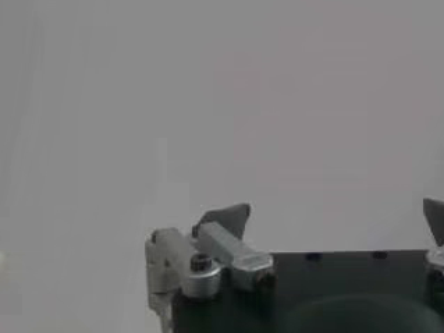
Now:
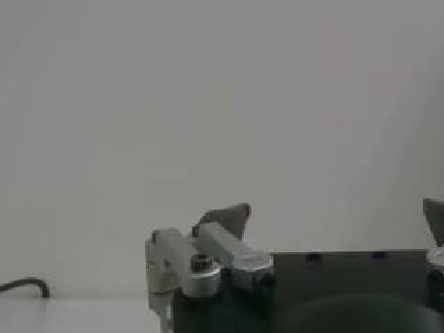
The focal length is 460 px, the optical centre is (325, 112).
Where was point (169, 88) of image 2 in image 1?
[210, 148]
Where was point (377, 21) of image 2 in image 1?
[414, 66]
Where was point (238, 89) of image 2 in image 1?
[279, 145]
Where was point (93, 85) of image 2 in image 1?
[136, 150]
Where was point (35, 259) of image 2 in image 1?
[84, 331]
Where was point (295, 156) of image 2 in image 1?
[340, 209]
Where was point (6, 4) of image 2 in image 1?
[50, 76]
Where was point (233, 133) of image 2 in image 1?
[275, 189]
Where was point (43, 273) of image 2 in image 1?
out of view
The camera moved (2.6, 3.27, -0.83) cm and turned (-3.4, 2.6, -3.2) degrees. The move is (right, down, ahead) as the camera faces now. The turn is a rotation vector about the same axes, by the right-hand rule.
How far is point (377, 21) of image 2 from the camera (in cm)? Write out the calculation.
Match in image 1: (414, 66)
Lens distortion: small
Without the rotation = (414, 66) rotated by (3.4, -2.6, 3.2) degrees = (396, 43)
Parallax in y = 43 − 21 = 22 px
Pixels from centre = 43 − 112 = -69 px
Depth = (focal length × move down − pixels from centre × move ahead) ÷ parallax = (460 × 3.27 − (-69) × (-0.83)) ÷ 22 = (1504.2 − 57.27) ÷ 22 = 1446.93 ÷ 22 = 65.8 cm
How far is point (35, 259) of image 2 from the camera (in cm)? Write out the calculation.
Match in image 1: (84, 331)
Lens distortion: small
Without the rotation = (84, 331) rotated by (3.4, -2.6, 3.2) degrees = (52, 289)
Parallax in y = 289 − 259 = 30 px
Pixels from centre = 289 − 112 = 177 px
Depth = (focal length × move down − pixels from centre × move ahead) ÷ parallax = (460 × 3.27 − 177 × (-0.83)) ÷ 30 = (1504.2 − (-146.91)) ÷ 30 = 1651.11 ÷ 30 = 55.0 cm
